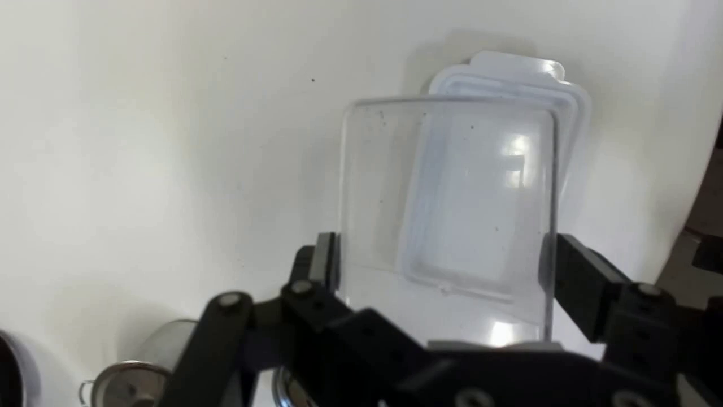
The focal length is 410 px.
container (x, y): (445, 170)
distance from pixel (228, 250) to pixel (618, 125) (mm): 304
